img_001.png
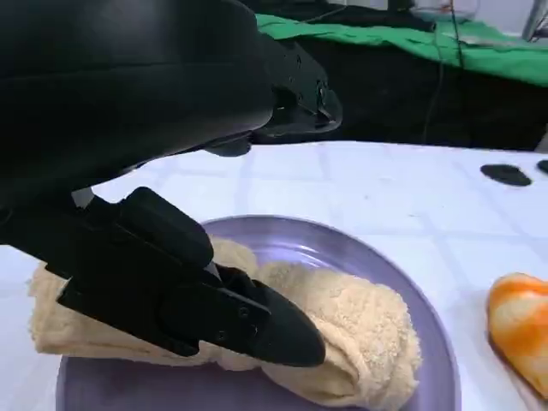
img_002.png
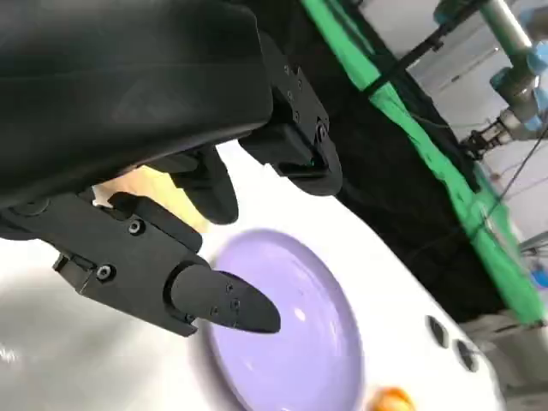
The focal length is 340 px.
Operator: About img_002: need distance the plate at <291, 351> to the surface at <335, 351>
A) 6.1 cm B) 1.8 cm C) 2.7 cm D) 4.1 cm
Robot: A)
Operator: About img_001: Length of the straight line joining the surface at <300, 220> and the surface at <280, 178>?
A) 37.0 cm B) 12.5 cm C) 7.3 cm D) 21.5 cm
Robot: B)
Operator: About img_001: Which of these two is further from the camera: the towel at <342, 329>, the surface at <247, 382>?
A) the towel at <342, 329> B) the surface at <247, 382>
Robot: B)
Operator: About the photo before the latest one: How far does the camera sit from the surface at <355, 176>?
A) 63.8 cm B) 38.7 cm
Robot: B)
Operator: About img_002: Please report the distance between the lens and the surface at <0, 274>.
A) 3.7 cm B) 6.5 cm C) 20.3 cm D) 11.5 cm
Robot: C)
